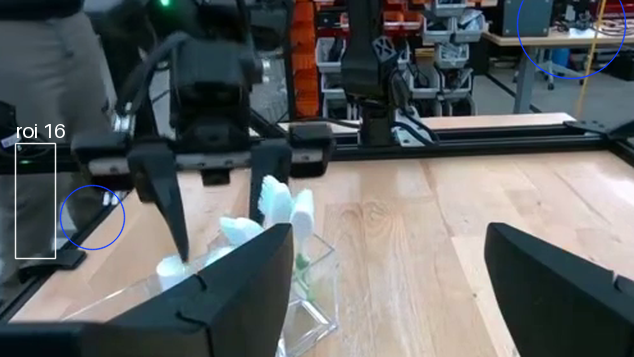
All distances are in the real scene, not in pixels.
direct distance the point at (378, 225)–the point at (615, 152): 16.4 inches
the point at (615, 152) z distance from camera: 23.4 inches
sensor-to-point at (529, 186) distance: 20.7 inches
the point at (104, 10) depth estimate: 11.3 inches
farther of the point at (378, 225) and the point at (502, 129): The point at (502, 129)
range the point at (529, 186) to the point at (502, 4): 69.4 inches
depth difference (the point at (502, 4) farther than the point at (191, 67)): 65.0 inches
